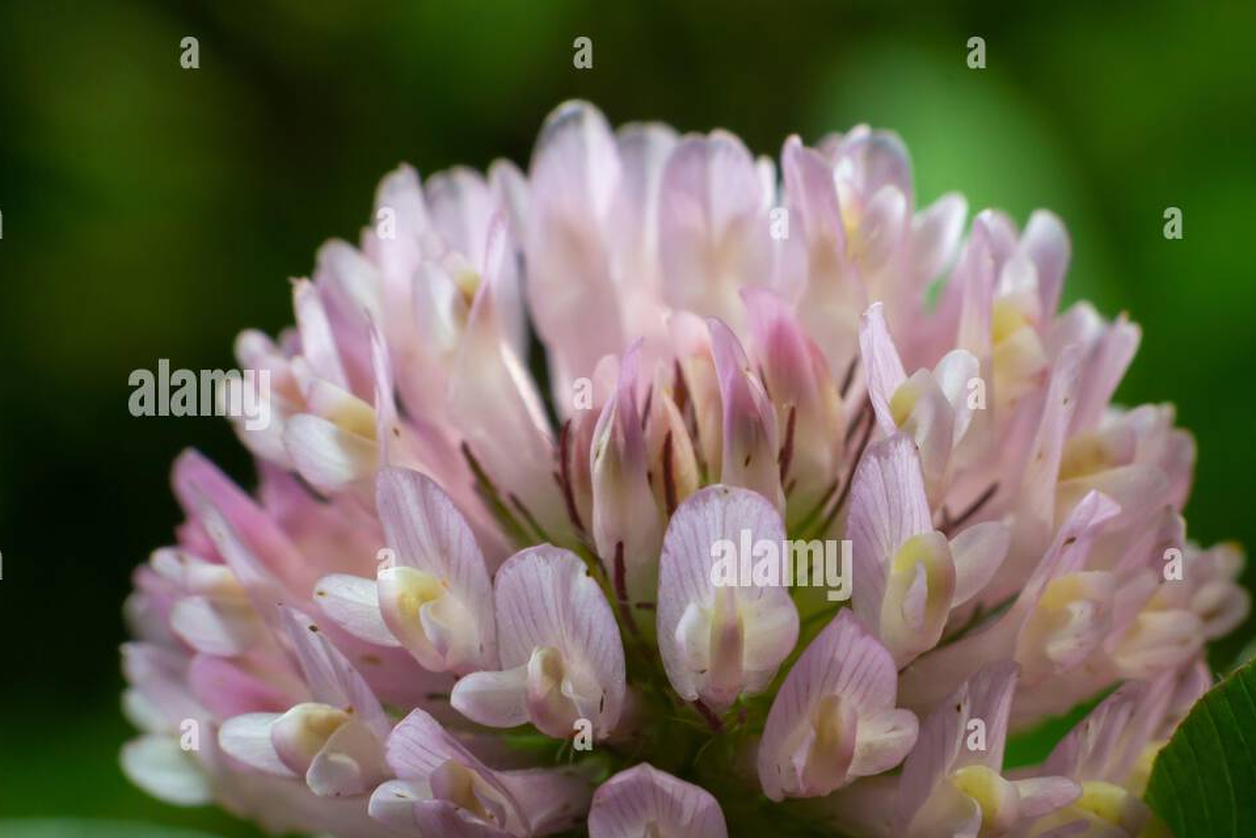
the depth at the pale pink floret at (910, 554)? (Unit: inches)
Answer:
2.1 inches
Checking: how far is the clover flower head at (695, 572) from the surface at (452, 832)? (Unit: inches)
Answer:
0.3 inches
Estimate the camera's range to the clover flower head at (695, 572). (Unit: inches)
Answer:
2.1 inches
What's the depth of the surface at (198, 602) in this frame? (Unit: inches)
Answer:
2.3 inches
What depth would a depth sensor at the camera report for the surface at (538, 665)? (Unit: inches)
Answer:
2.1 inches
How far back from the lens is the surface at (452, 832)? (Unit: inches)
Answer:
2.1 inches
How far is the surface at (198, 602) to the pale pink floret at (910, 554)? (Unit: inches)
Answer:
0.7 inches
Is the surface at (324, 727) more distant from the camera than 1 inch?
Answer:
yes
